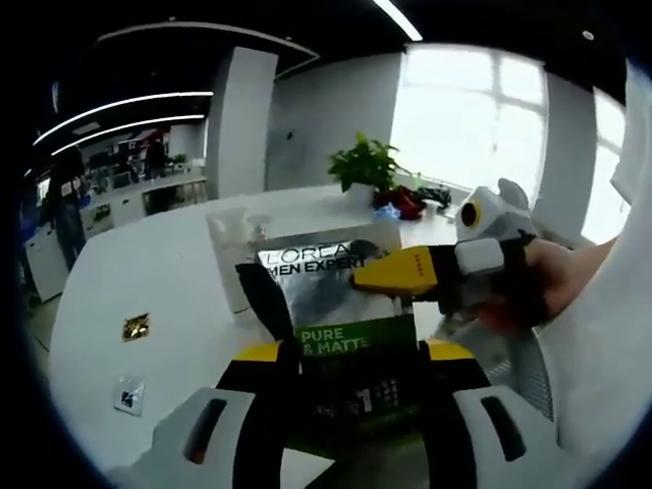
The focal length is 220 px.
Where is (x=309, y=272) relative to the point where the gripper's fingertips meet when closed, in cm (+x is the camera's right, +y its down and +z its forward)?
(-2.0, -3.8, 0.4)

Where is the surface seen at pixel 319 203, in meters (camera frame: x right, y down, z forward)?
(-0.141, -0.246, 1.086)

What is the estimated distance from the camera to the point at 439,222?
1.031m

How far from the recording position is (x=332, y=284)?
0.127 metres

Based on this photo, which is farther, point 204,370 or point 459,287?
point 204,370

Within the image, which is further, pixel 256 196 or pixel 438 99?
pixel 438 99

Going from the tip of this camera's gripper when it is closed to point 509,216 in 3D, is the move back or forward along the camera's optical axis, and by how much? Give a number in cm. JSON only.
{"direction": "forward", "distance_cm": 1.9}

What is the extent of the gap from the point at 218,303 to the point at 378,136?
8.032 ft

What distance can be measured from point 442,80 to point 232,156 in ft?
8.579

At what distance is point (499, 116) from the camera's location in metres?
1.408

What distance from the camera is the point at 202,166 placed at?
367.5cm

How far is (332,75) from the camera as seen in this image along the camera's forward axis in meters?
2.245

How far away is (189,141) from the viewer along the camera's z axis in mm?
3656

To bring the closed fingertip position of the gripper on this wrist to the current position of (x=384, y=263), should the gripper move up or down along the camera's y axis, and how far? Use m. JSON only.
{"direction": "up", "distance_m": 0.043}

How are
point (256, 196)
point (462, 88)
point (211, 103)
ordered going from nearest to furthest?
point (256, 196)
point (462, 88)
point (211, 103)

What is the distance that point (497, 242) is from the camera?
11.9cm

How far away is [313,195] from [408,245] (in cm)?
75.1

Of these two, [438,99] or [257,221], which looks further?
[438,99]

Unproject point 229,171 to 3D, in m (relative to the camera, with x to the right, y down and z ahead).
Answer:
(-1.475, -1.000, 2.296)

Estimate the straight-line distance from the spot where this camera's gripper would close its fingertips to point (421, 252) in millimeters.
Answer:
69

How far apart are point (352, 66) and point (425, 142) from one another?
1.469 meters

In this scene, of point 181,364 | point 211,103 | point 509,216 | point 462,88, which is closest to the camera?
point 509,216

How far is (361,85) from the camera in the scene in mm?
2110

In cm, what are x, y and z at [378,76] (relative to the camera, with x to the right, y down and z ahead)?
(38.3, -211.0, 196.2)

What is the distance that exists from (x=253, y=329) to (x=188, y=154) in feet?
18.124

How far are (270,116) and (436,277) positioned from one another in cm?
394.1

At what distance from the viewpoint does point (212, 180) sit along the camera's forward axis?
2.302m
